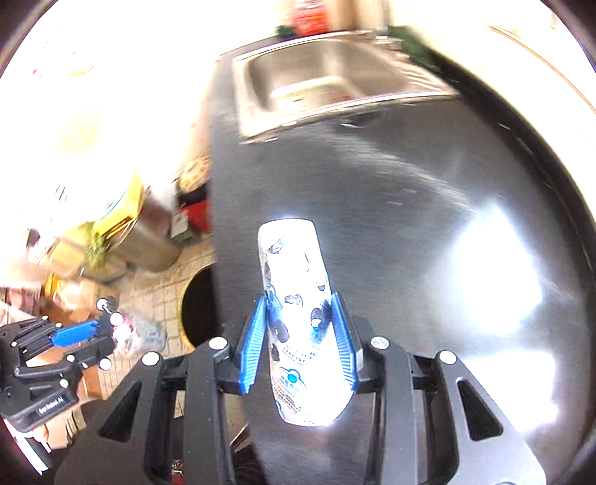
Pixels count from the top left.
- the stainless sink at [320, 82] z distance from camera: 0.648 m
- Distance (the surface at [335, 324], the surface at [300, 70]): 0.799 m
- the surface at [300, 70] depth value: 0.608 m
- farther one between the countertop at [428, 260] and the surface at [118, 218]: the surface at [118, 218]
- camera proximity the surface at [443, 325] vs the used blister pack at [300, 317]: the used blister pack at [300, 317]
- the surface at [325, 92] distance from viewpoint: 0.638 m
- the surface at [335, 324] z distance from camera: 0.108 m
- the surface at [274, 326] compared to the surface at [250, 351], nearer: the surface at [250, 351]
